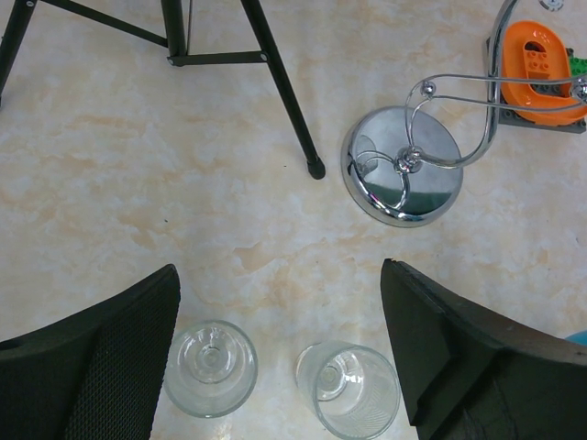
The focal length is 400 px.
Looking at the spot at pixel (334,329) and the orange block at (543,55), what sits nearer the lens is the spot at pixel (334,329).
